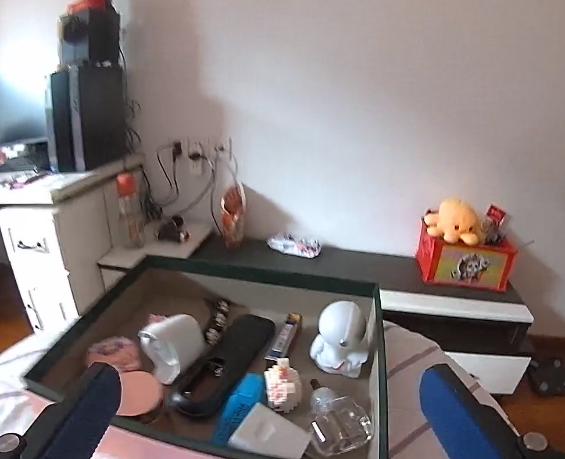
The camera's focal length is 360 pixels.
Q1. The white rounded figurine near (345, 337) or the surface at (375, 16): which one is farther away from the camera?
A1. surface at (375, 16)

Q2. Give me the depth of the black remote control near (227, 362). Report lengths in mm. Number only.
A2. 310

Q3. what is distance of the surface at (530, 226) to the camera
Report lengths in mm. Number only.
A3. 1205

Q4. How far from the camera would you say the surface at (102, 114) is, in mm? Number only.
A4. 1108

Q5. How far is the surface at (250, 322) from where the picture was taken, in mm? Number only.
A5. 375

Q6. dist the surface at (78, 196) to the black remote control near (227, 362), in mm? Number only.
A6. 937

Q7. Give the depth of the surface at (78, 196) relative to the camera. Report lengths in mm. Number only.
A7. 1000

